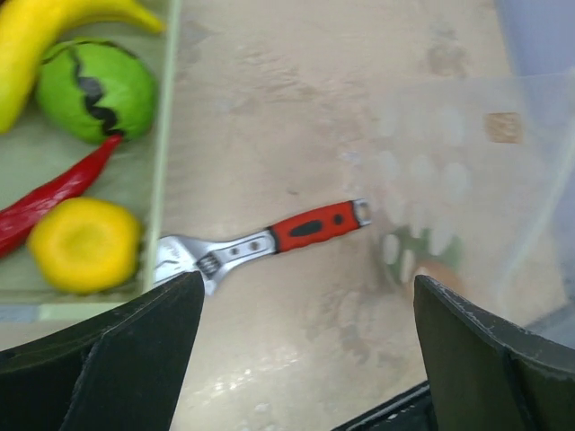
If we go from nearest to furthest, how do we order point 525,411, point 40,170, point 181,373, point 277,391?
point 525,411
point 181,373
point 40,170
point 277,391

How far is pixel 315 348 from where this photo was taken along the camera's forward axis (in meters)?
0.409

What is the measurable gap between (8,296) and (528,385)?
35.8 centimetres

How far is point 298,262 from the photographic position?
414 mm

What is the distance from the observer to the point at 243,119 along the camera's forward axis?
1.352 ft

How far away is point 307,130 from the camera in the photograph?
43.9 centimetres

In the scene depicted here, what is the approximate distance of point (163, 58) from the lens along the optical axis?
38.8cm

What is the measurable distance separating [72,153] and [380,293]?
13.41 inches

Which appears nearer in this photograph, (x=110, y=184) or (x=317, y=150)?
(x=110, y=184)

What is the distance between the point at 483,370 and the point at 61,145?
366 millimetres

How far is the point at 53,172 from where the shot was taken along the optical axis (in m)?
0.342

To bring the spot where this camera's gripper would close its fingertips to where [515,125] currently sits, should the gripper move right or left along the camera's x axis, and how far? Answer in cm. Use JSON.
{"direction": "right", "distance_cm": 12.2}

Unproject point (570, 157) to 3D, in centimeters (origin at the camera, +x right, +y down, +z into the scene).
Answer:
(13.7, -2.8, 17.4)

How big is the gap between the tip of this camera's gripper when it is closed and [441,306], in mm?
54

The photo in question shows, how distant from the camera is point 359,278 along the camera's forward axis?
439mm

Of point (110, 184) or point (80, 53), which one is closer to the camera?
point (80, 53)

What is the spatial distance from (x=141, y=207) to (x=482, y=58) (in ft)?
1.755

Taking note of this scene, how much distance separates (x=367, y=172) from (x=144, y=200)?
248mm

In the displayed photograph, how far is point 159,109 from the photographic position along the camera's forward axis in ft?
1.047

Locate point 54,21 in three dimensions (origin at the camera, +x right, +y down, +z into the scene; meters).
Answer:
(-0.169, -0.141, 0.300)

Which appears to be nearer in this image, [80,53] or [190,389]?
[80,53]

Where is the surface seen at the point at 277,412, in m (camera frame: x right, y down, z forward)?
(-0.010, 0.196, 0.386)

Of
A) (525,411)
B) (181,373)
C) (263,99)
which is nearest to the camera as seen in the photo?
(525,411)

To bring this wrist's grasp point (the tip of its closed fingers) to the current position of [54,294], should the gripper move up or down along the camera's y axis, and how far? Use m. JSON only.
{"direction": "down", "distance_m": 0.036}

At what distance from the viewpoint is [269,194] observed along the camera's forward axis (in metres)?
0.412

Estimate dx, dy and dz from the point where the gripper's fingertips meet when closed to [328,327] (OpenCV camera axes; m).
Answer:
(0.037, 0.096, 0.270)
